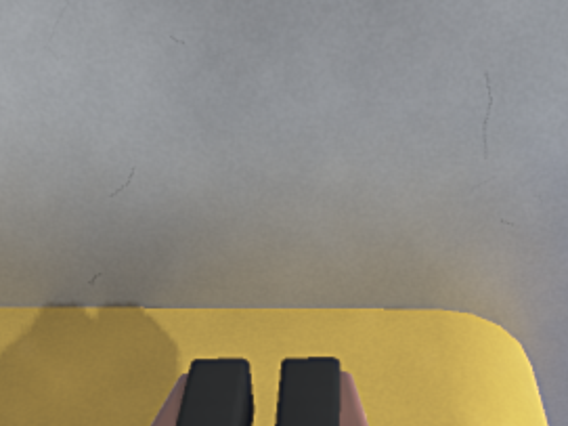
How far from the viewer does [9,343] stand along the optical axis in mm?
150

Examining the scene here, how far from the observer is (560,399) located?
0.164 m

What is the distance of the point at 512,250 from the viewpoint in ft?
0.474

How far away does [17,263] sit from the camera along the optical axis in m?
0.153
